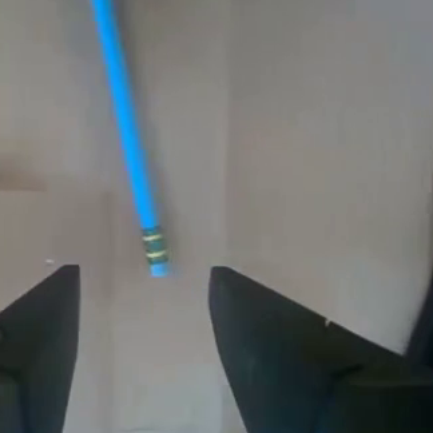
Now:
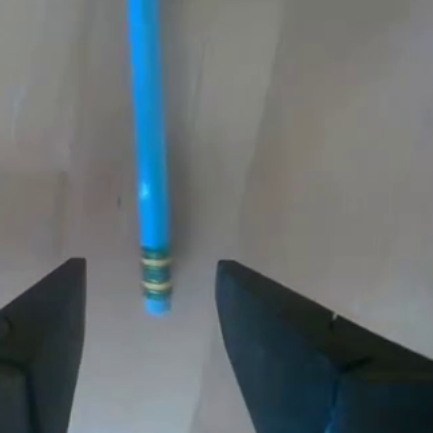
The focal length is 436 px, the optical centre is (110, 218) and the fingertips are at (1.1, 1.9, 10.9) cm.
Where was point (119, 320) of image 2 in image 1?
[135, 286]
